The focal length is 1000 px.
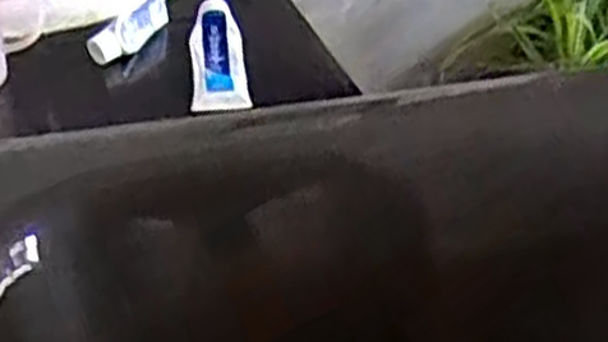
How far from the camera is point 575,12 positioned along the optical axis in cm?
161.9

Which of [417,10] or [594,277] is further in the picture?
[417,10]

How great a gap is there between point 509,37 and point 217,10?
939mm

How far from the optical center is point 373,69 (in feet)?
5.880

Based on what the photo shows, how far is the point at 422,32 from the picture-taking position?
5.902ft

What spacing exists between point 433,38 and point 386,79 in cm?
11.1

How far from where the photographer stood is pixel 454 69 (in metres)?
1.755

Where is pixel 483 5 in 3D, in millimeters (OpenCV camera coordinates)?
(320, -296, 1823)

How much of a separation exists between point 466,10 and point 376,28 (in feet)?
0.569

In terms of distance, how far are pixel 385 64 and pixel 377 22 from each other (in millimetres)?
77

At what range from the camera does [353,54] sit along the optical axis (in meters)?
1.764

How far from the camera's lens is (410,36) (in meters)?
1.796

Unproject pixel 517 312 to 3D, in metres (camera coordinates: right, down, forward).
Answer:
(0.089, 0.059, 0.423)

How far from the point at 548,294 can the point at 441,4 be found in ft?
4.686

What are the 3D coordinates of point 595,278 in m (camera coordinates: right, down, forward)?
(0.121, 0.045, 0.424)

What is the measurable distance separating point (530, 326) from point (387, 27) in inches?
54.97

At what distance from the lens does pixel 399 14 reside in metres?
1.779

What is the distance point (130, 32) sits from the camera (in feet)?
2.763

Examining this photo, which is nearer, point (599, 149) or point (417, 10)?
point (599, 149)

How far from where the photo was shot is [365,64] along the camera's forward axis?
1789 millimetres
